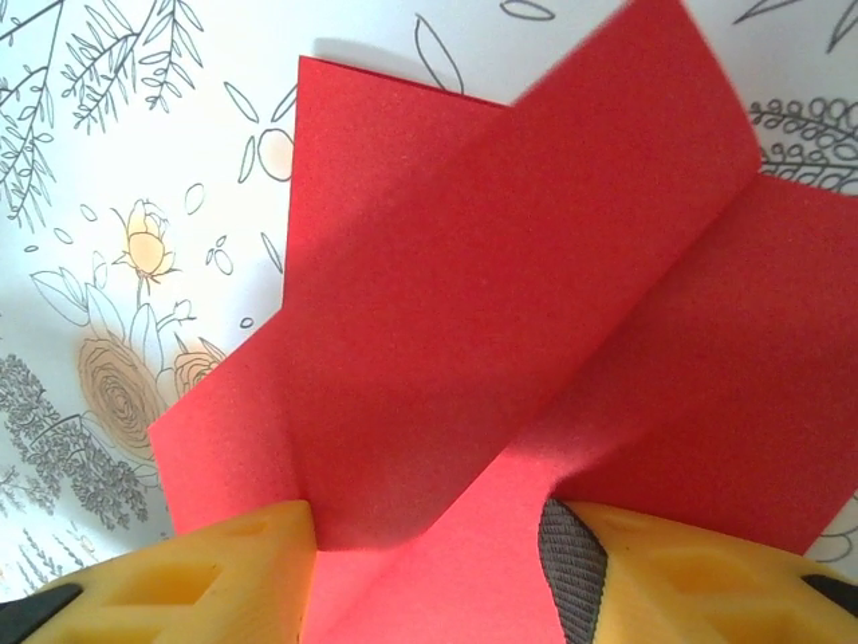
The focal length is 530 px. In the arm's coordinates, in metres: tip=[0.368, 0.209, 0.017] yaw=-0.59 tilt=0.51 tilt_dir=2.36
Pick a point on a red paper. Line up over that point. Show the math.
Red paper: at (475, 242)
Where the gripper would land: (439, 521)
Offset right in the image ≈ 0.008 m
Offset up in the image ≈ 0.051 m
Image right, in the arm's axes = (cos(yaw), sin(yaw)) = (cos(-0.59), sin(-0.59)) = (0.831, -0.556)
Image up, in the arm's axes = (-sin(yaw), cos(yaw)) = (0.556, 0.831)
Move = offset right × image right + offset up × image up = 0.008 × (0.831, -0.556) + 0.051 × (0.556, 0.831) = (0.035, 0.038) m
New position = tip + move = (0.368, 0.209) + (0.035, 0.038) = (0.403, 0.247) m
Distance to move = √(0.035² + 0.038²) = 0.052 m
Lined up before the move (within 0.02 m)? 0.052 ≥ 0.02, so no
